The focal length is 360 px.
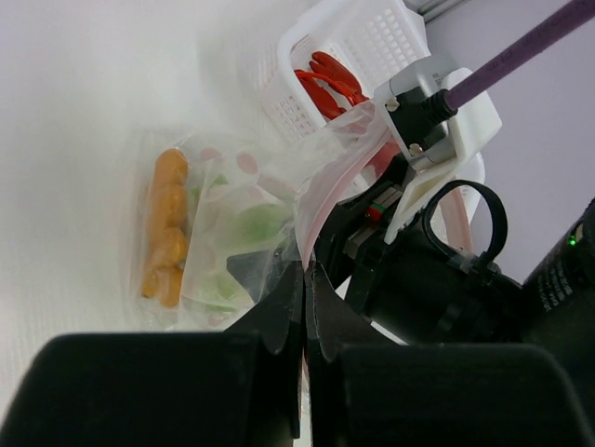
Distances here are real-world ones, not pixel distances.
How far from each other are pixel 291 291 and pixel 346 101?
16.99 inches

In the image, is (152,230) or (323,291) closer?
(323,291)

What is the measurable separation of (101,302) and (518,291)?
31.4 cm

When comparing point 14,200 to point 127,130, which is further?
point 127,130

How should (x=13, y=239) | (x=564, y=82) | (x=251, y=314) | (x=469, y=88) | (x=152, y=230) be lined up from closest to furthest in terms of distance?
1. (x=251, y=314)
2. (x=469, y=88)
3. (x=13, y=239)
4. (x=152, y=230)
5. (x=564, y=82)

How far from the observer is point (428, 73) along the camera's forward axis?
135mm

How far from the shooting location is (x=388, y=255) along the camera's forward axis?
0.565 ft

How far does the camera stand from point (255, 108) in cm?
44.2

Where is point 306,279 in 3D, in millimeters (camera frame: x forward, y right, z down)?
(123, 1, 19)

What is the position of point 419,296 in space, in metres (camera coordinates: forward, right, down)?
(0.175, 0.057, 0.035)

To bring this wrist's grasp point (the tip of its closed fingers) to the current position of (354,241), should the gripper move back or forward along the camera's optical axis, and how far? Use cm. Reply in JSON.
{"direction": "forward", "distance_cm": 1.9}

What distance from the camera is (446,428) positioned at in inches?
1.15

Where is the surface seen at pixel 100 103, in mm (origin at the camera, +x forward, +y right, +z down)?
(334, -187, -111)

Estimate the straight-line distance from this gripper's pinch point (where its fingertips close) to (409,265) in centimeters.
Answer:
6.2

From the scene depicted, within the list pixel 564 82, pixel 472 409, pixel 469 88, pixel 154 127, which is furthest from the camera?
pixel 564 82

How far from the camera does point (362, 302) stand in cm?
17.9

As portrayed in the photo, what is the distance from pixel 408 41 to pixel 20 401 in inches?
22.58

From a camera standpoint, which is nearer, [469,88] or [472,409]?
[472,409]

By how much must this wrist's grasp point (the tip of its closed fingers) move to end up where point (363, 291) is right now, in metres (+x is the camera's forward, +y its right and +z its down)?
(0.027, 0.029, 0.014)

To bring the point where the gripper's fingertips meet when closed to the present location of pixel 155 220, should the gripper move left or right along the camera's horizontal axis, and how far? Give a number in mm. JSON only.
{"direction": "left", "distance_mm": 136}

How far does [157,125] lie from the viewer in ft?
1.195

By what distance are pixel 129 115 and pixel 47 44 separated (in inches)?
3.29

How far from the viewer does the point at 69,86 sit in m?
0.319

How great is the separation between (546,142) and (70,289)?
2.329 ft

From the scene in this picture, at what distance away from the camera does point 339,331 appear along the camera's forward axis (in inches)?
3.18

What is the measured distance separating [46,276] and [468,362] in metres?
0.343

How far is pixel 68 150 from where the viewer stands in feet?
1.026
